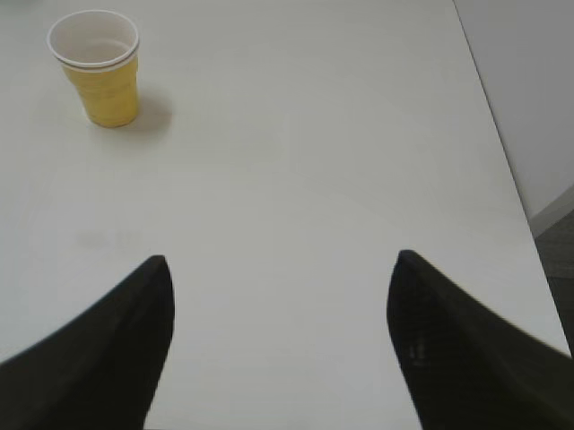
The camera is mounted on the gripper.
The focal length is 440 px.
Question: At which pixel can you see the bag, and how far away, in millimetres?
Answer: I can't find the bag in this picture.

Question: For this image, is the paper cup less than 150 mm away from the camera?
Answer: Nope

